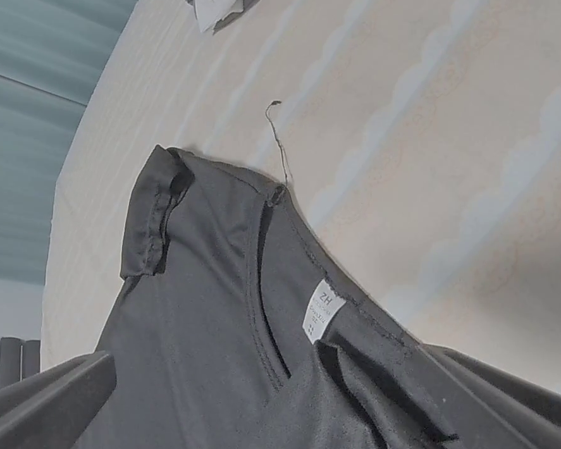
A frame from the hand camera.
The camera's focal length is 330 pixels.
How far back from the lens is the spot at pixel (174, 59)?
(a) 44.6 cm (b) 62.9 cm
(a)

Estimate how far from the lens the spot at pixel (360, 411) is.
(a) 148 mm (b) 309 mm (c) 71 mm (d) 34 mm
(a)

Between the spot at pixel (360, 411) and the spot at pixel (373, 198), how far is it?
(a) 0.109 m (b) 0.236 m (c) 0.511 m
(a)

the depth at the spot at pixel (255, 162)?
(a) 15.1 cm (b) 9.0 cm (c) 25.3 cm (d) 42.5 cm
(c)

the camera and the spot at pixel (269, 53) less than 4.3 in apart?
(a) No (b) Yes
(a)

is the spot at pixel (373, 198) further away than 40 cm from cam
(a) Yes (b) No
(b)

